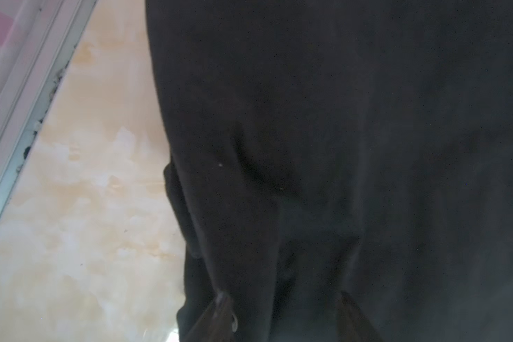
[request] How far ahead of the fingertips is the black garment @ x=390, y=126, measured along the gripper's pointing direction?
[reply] 0.072 m
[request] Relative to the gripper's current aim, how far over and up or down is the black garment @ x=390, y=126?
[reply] Right 0.065 m, up 0.048 m
